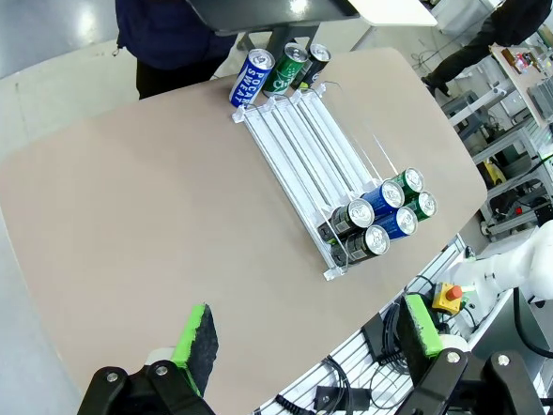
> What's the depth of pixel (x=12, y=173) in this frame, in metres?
around 0.465 m
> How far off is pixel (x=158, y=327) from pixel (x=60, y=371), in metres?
around 0.945 m
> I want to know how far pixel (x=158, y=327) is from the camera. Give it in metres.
around 0.492 m
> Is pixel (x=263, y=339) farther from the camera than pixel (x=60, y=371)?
no
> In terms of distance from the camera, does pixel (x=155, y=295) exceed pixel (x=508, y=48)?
no
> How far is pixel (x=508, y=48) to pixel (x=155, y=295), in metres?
around 2.545 m
